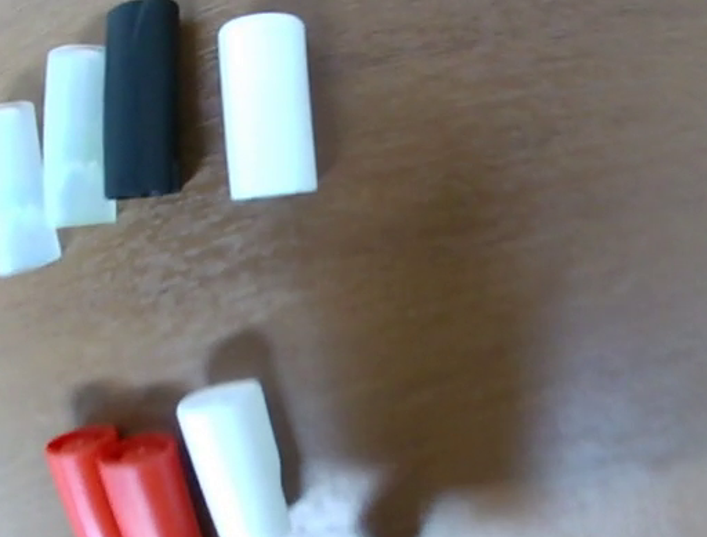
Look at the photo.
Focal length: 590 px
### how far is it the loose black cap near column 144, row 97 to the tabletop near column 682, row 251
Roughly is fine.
105 mm

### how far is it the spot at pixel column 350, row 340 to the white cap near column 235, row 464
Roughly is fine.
32 mm

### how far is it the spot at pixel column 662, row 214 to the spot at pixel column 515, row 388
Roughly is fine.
44 mm

